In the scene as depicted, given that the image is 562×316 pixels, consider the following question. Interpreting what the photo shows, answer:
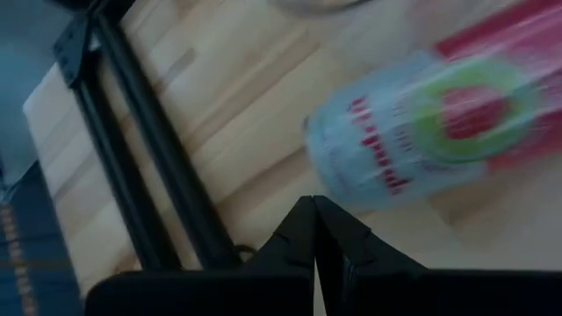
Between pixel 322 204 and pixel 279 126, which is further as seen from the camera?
pixel 279 126

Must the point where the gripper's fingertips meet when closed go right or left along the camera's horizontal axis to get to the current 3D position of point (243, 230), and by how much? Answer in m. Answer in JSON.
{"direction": "left", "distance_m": 0.040}

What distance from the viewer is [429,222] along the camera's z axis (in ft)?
0.543

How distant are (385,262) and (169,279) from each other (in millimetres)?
43

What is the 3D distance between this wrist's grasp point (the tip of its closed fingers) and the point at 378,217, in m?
0.085

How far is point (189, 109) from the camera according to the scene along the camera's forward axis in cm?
24.2

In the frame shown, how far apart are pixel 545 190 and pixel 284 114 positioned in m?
0.156

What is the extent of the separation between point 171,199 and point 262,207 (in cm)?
7.5

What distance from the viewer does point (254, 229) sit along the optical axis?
21.0 cm

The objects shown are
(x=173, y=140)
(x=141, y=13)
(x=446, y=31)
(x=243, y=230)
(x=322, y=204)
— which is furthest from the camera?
(x=141, y=13)

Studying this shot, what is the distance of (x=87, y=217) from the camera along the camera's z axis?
28.4cm

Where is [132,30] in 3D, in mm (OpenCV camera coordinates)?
(-149, -129, 278)

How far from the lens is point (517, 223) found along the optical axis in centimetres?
14.9

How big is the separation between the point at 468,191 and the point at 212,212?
0.172 m

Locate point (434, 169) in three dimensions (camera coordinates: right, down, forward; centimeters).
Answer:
(6.1, 0.4, 11.5)

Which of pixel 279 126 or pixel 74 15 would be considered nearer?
pixel 279 126

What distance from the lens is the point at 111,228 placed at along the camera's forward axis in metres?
0.268

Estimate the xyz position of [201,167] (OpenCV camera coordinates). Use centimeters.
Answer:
(-6.7, 0.5, 23.3)

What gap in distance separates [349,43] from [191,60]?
135 mm

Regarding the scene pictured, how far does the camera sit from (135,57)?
272mm

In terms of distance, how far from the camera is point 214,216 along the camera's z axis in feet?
0.720

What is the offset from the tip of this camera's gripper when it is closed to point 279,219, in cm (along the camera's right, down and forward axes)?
(-1.3, 2.2, 9.3)

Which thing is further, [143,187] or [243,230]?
[143,187]

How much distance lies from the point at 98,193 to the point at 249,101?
18.6 cm

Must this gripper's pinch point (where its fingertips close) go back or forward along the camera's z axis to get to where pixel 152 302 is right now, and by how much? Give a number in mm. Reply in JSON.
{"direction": "back", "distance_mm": 74}

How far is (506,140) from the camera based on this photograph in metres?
0.105

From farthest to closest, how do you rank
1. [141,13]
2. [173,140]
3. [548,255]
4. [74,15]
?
[74,15], [141,13], [173,140], [548,255]
